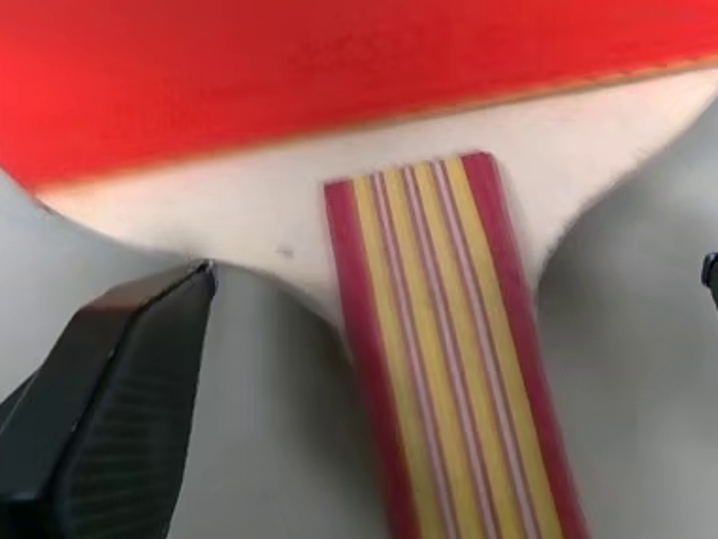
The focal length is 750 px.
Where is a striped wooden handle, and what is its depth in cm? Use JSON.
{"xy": [436, 296], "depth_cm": 9.9}
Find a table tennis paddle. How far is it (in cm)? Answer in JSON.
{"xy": [372, 40], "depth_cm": 11.7}
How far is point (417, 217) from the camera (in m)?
0.10
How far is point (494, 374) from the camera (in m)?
0.09
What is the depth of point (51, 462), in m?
0.06
